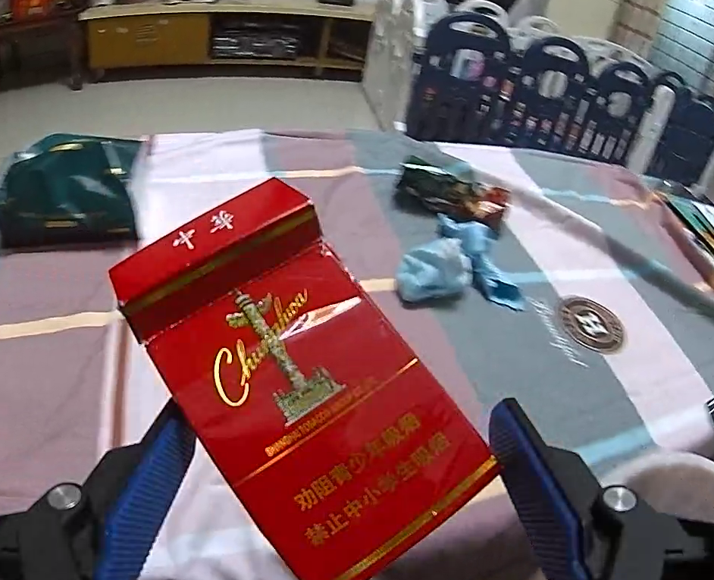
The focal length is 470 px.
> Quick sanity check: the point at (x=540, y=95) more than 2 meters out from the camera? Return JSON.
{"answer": false}
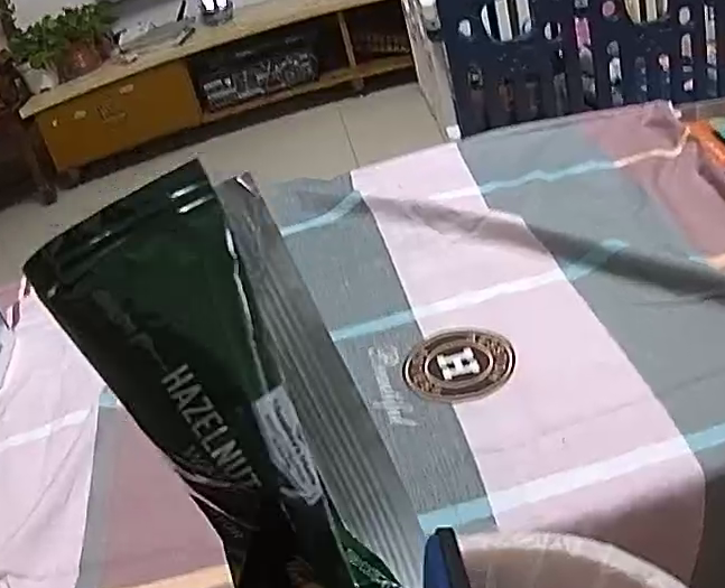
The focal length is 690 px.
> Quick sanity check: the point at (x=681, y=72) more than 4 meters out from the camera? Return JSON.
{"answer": false}
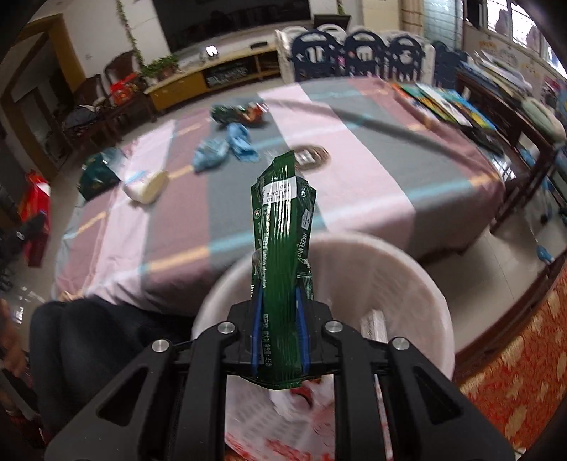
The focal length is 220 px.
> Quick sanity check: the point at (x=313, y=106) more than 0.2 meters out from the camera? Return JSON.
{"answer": true}
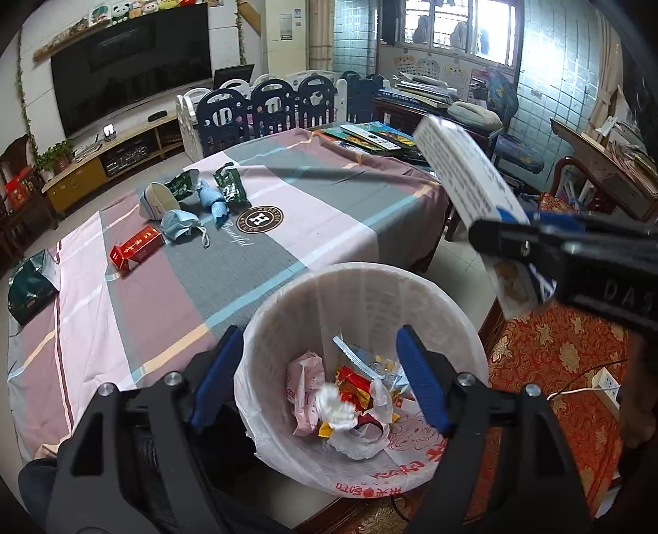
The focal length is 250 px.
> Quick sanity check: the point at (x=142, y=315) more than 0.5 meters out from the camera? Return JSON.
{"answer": false}
